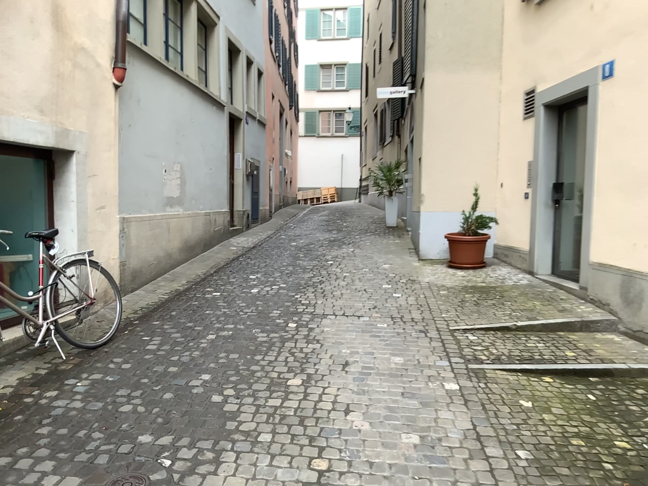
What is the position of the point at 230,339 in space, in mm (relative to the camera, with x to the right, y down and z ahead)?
(-714, 776, 4355)

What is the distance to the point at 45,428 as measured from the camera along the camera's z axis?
9.37ft

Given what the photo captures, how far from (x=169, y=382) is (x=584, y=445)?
2459 millimetres

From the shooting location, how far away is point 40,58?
13.5 ft

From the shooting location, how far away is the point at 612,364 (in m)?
3.89

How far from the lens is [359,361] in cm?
386

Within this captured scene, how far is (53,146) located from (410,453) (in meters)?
3.53

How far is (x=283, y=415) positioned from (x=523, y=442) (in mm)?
1292

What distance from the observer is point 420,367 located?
3.79 meters

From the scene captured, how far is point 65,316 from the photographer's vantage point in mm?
3967

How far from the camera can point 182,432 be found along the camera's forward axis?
285 centimetres

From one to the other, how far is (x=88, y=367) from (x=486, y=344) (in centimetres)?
298

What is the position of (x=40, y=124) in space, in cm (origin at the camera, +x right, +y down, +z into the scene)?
(-213, -91, 413)

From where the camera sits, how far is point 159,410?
10.2 feet

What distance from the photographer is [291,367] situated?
3.75 meters

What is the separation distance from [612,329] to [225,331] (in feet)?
11.1

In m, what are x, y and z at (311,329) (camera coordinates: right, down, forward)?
(-0.06, 0.74, 4.62)
